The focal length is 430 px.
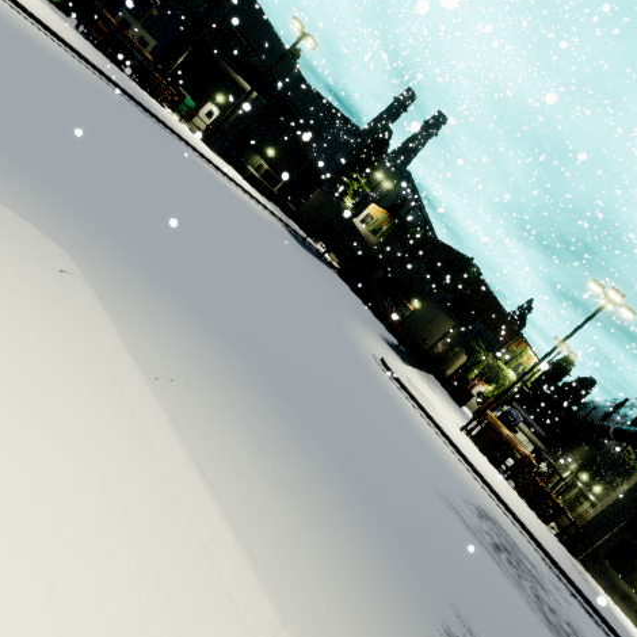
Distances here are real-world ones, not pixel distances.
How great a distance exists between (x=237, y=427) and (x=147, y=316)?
2100 millimetres

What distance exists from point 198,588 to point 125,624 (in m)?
0.67

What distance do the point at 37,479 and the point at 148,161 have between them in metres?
13.1

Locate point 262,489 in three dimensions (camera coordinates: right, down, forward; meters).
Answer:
(-0.67, 2.10, 5.42)

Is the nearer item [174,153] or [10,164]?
[10,164]

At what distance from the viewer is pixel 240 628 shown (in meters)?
3.37

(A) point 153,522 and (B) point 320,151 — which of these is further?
(B) point 320,151

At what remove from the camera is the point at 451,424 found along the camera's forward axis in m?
21.1

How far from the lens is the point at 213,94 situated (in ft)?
102

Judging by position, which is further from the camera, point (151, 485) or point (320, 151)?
point (320, 151)

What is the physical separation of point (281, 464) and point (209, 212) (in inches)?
454

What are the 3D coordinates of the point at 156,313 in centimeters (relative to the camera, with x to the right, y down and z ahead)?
(-244, -8, 676)

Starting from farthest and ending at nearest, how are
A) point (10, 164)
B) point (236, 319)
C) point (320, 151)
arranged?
point (320, 151) > point (236, 319) > point (10, 164)

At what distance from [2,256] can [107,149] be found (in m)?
8.27

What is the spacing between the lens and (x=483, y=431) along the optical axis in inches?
901

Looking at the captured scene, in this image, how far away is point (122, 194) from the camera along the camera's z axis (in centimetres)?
975

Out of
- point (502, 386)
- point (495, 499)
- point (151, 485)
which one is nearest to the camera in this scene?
point (151, 485)

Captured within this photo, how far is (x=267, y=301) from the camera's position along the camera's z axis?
12518mm

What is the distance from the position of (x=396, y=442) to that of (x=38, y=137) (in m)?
10.6

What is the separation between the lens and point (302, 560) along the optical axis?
16.4ft

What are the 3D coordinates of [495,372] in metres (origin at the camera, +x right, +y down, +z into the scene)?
(16.35, 4.89, 39.08)

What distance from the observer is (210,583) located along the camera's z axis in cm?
347

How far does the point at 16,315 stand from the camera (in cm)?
405
